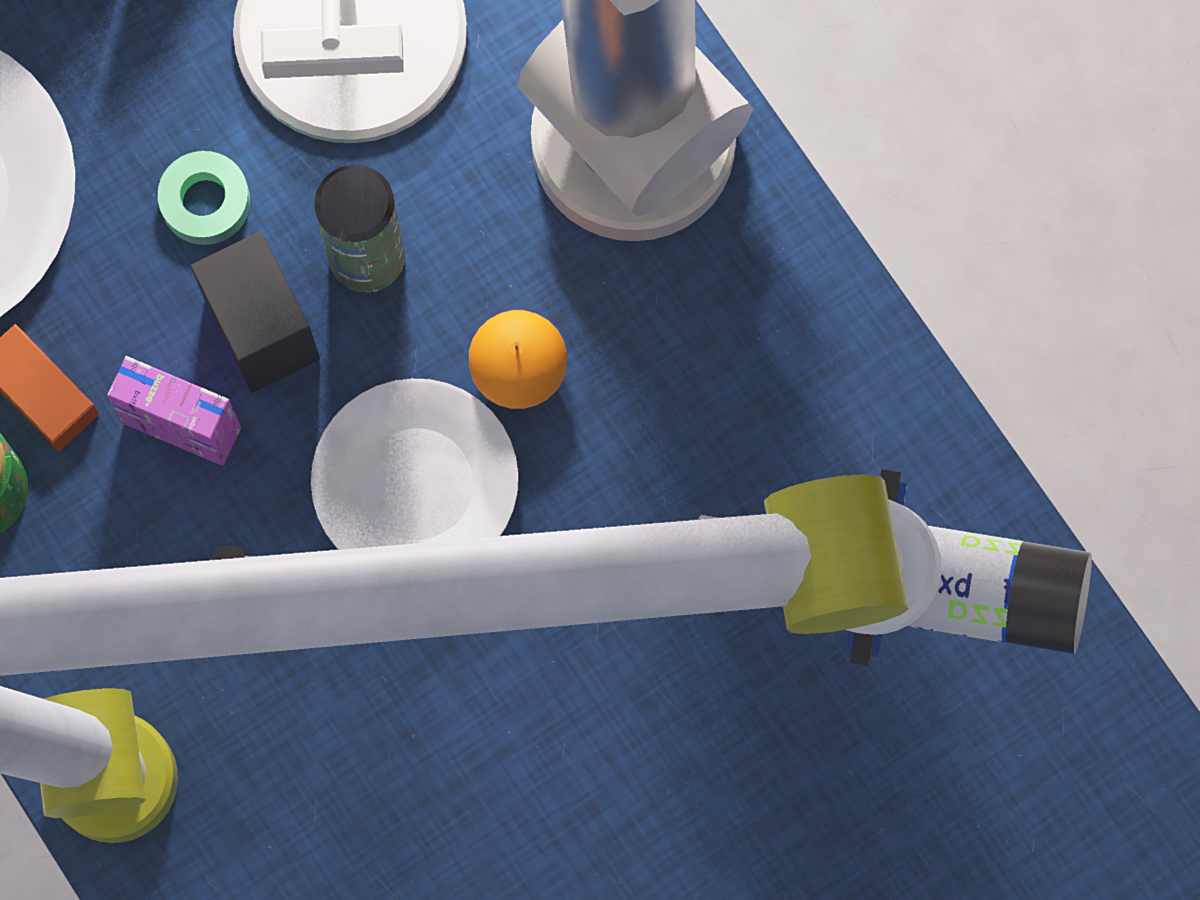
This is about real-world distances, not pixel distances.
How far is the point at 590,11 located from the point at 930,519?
1.652ft

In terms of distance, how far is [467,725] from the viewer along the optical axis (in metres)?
2.338

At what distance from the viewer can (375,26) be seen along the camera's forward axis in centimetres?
221.3

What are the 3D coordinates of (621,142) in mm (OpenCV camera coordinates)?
(14, -203, 2281)

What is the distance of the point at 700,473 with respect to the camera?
2377 mm

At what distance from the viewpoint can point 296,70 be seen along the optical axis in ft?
7.274

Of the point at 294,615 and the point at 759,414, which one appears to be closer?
the point at 294,615

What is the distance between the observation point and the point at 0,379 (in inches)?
92.98

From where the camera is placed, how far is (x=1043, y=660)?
2348 mm

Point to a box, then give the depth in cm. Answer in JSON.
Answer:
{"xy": [256, 311], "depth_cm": 230.9}

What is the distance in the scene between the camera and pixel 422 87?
242.1 cm

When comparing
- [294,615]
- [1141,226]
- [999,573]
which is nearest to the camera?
[294,615]

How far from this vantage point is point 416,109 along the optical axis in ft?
7.934

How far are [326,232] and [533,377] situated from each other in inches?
6.81

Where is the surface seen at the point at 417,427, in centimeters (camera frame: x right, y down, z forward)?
(-12.5, -1.5, 238.0)

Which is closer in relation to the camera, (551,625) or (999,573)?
(551,625)

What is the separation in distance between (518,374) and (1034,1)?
1249 mm

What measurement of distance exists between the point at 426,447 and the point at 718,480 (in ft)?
0.662
